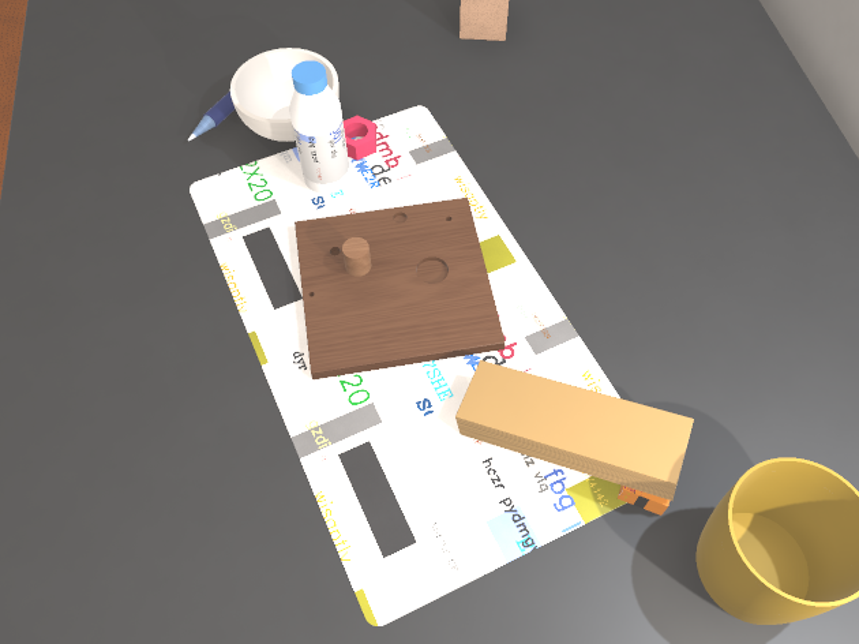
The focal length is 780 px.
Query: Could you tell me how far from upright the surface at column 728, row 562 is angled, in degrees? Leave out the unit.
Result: 1
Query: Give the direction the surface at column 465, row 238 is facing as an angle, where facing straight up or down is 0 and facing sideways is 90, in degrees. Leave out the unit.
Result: 0
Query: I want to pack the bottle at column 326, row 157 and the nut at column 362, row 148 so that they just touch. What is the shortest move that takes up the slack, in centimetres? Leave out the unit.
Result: 1
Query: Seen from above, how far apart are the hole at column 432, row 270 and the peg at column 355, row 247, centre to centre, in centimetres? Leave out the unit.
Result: 7
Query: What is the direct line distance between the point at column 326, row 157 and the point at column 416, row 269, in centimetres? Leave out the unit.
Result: 14
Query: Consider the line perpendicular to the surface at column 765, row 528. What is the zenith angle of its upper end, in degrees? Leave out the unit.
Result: 0
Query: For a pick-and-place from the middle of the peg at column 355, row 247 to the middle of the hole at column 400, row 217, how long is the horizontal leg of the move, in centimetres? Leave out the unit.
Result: 7
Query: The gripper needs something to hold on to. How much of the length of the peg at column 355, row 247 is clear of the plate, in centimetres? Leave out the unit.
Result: 3
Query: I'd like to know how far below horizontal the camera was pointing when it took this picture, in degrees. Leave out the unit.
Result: 59
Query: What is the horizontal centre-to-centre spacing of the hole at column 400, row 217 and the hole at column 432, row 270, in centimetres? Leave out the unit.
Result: 7
